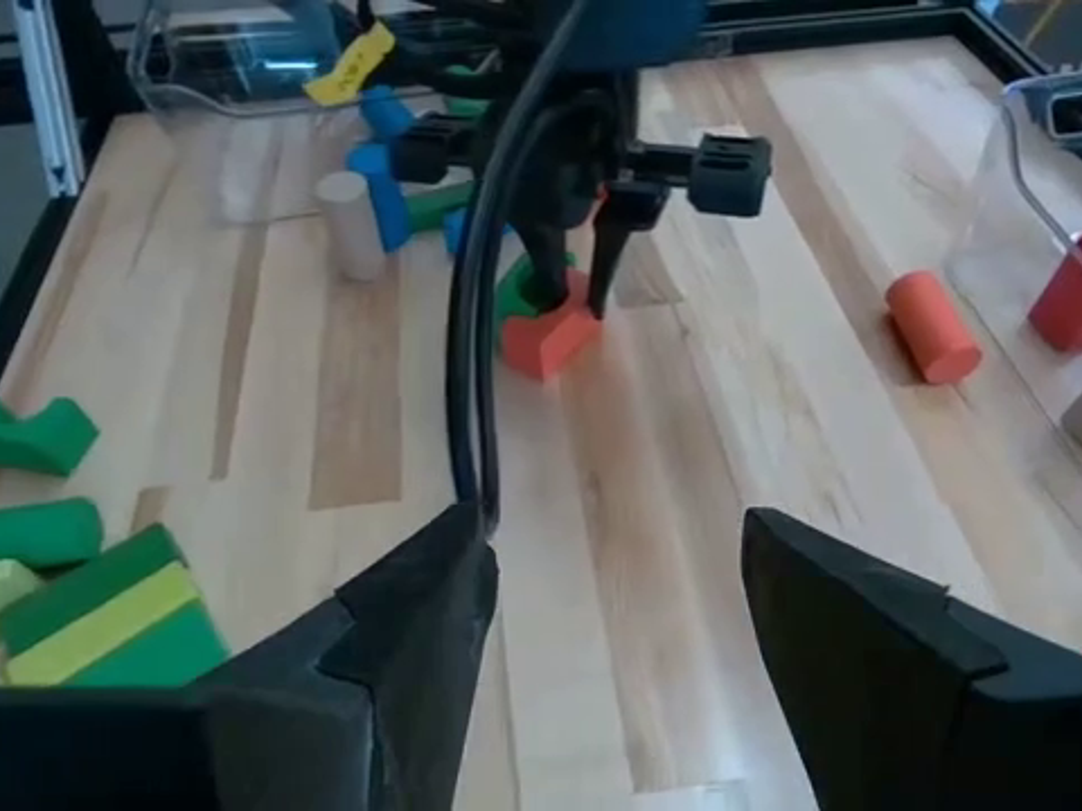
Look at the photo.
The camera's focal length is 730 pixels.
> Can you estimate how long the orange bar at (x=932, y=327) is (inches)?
About 2.5 in.
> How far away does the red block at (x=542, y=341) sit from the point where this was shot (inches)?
About 15.2 in.
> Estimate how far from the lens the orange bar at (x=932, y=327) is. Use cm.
About 39.2 cm.
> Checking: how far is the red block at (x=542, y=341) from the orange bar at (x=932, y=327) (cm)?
About 21.0 cm.
